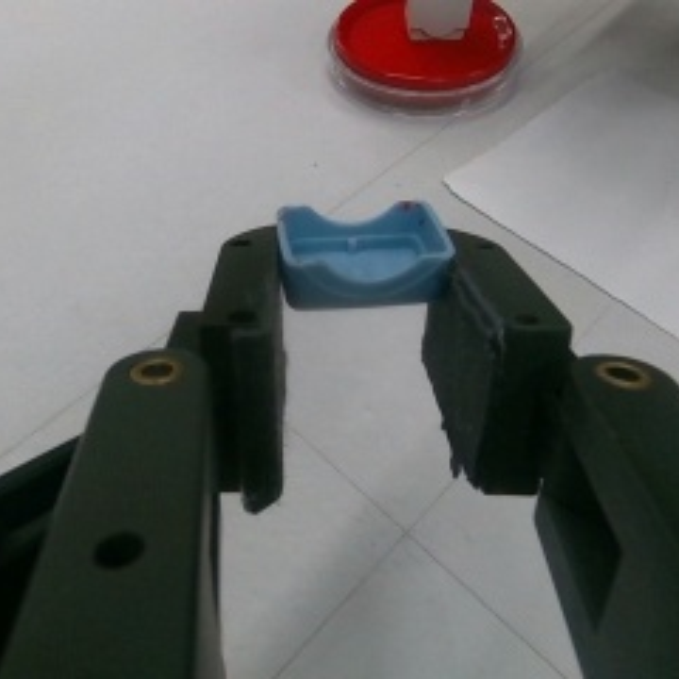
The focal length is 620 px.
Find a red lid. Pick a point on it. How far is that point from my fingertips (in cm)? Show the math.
Where the fingertips would meet: at (341, 313), depth ≈ 10.8 cm
Red lid: at (391, 60), depth ≈ 24.7 cm
Forward = object depth − fingertip depth = 24.7 − 10.8 = 13.9 cm
Right of the fingertips ≈ 2.7 cm
Down from the fingertips ≈ -10.8 cm
Total distance = √(forward² + right² + down²) = √(13.9² + 2.7² + (-10.8)²) = 17.8 cm
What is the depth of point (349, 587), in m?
0.145
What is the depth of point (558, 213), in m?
0.212
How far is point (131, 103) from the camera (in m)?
0.257
